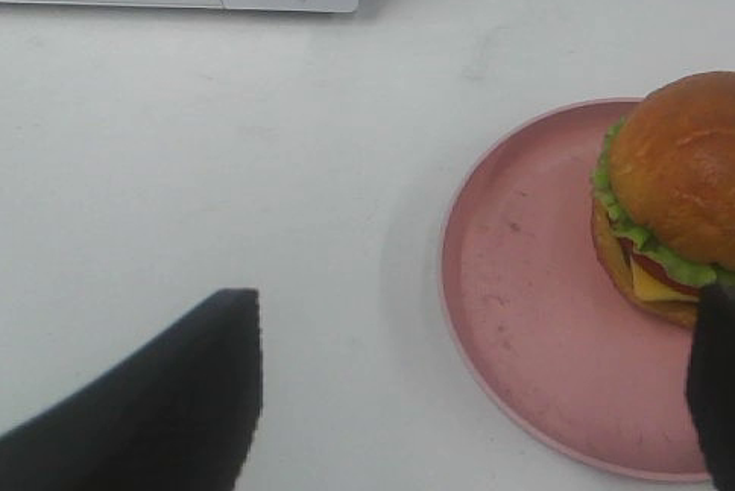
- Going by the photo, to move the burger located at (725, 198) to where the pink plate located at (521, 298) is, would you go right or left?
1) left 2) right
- 1
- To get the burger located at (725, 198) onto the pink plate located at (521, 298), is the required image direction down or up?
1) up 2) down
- 2
